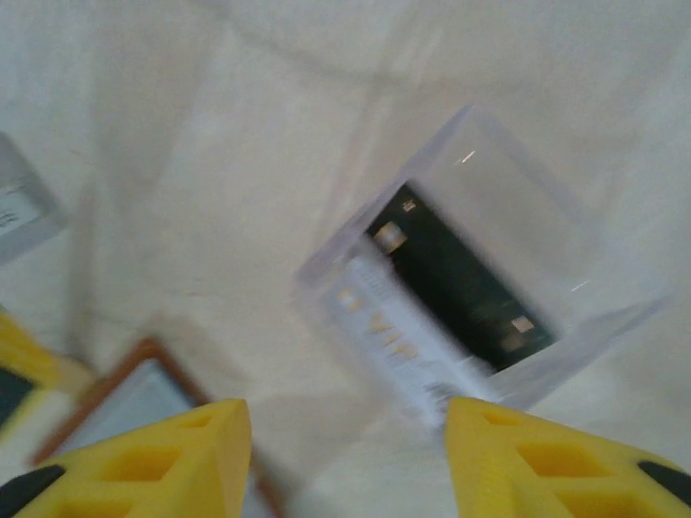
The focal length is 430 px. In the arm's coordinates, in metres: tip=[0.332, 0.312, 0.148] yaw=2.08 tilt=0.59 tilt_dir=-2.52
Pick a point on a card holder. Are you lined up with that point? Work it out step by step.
Card holder: pixel (459, 281)
Where the gripper would land: (365, 359)
Gap right in the image ≈ 0.041 m
Gap up in the image ≈ 0.036 m
Image right, in the arm's axes = (cos(yaw), sin(yaw)) = (cos(2.08), sin(2.08)) = (-0.487, 0.873)
Image up, in the arm's axes = (-sin(yaw), cos(yaw)) = (-0.873, -0.487)
Move = gap right × image right + gap up × image up = 0.041 × (-0.487, 0.873) + 0.036 × (-0.873, -0.487) = (-0.051, 0.018) m
New position = tip + move = (0.332, 0.312) + (-0.051, 0.018) = (0.281, 0.330) m
Distance to move = √((-0.051)² + 0.018²) = 0.054 m
Lined up (within 0.02 m)? 0.054 ≥ 0.02, so no
